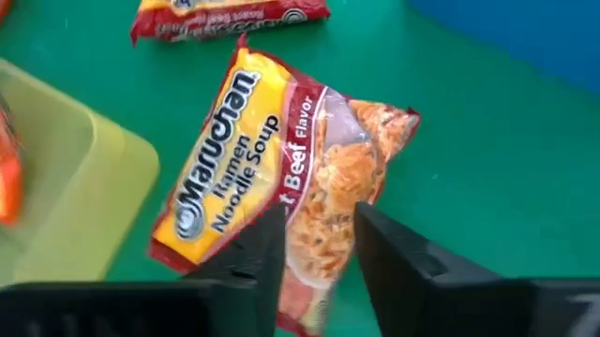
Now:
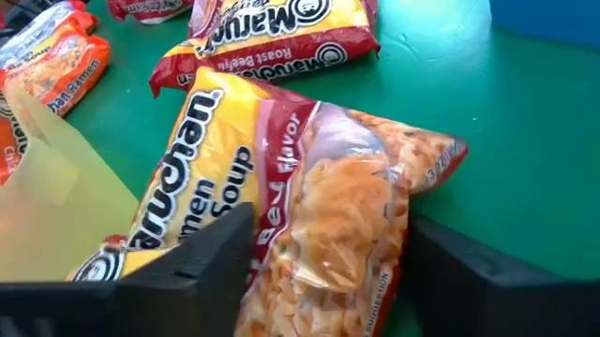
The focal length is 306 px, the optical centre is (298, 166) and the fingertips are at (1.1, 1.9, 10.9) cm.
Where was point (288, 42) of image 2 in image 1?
[261, 5]
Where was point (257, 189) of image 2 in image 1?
[279, 146]
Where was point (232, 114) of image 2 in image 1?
[266, 91]
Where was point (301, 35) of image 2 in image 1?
[272, 1]
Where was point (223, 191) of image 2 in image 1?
[255, 144]
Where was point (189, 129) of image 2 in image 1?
[234, 98]
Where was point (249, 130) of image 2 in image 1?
[278, 104]
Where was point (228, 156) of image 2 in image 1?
[261, 121]
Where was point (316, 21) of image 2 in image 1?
out of view
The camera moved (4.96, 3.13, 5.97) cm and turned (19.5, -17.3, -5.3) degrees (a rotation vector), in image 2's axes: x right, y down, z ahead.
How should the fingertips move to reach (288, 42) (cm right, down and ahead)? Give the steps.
Same point in image 1: (261, 5)
Lens distortion: small
With the camera's turn undone = (261, 5) rotated by (-19.5, 17.3, 5.3) degrees = (363, 122)
Parallax in y = 122 - 42 = 80 px
Pixels from centre = 122 - 166 = -44 px
Depth = (focal length * move down - pixels from centre * move ahead) / parallax = (306 * 3.13 - (-44) * 5.97) / 80 = (957.78 - (-262.68)) / 80 = 1220.46 / 80 = 15.3 cm
Right of the camera = (x - centre x) * depth / focal length = (288 - 298) * 15.3 / 306 = -0.5 cm
Down from the camera = (y - centre y) * depth / focal length = (42 - 166) * 15.3 / 306 = -6.2 cm
From the fingertips = (right, down, depth) - fingertips = (-0.5, -6.2, 15.3) - (1.1, 1.9, 10.9) = (-1.6, -8.1, 4.4) cm
Is that point where the fingertips would close? no
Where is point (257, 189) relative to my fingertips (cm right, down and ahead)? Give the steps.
Same point in image 1: (279, 146)
Lens distortion: small
With the camera's turn undone = (279, 146) rotated by (-19.5, 17.3, 5.3) degrees = (372, 257)
Parallax in x = 372 - 257 = 115 px
Pixels from centre = 372 - 298 = 74 px
Depth = (focal length * move right - pixels from centre * move ahead) / parallax = (306 * 4.96 - 74 * 5.97) / 115 = (1517.76 - 441.78) / 115 = 1075.98 / 115 = 9.4 cm
Right of the camera = (x - centre x) * depth / focal length = (257 - 298) * 9.4 / 306 = -1.3 cm
Down from the camera = (y - centre y) * depth / focal length = (189 - 166) * 9.4 / 306 = 0.7 cm
From the fingertips = (right, down, depth) - fingertips = (-1.3, 0.7, 9.4) - (1.1, 1.9, 10.9) = (-2.4, -1.2, -1.5) cm
Is that point where the fingertips would close? maybe
